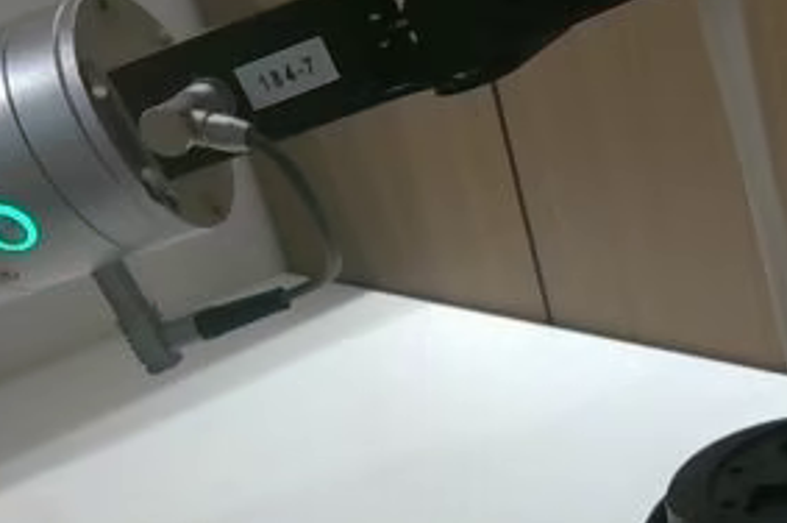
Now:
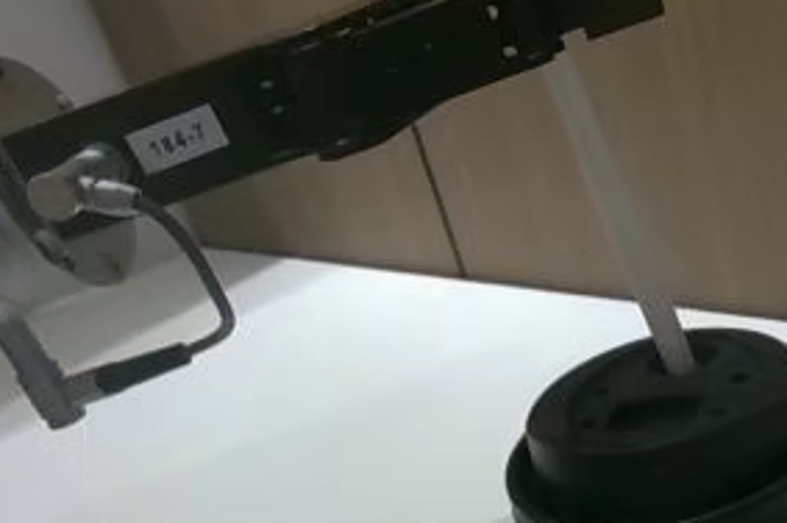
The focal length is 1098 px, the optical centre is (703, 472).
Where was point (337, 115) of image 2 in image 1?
moved
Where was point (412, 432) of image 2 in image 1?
[503, 478]
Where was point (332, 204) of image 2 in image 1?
[423, 236]
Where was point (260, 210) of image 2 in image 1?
[348, 230]
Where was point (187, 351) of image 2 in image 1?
moved
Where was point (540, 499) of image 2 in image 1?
out of view
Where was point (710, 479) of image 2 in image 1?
out of view
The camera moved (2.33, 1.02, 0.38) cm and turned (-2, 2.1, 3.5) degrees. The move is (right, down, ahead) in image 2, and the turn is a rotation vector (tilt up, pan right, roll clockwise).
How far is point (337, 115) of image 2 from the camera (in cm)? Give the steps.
Match in image 1: it moved, so can't triangulate
Depth ~ 22.6 cm
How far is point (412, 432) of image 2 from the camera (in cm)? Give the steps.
Match in image 1: (503, 478)
Lens distortion: small
Corrected for the turn = (503, 478) rotated by (2, -2.1, -3.5) degrees = (461, 453)
Shift in x = 461 - 412 = 49 px
Pixels from centre = 461 - 703 = -242 px
Depth = (focal length * move right - pixels from centre * move ahead) / shift = (1098 * 2.33 - (-242) * 0.38) / 49 = (2558.34 - (-91.96)) / 49 = 2650.3 / 49 = 54.1 cm
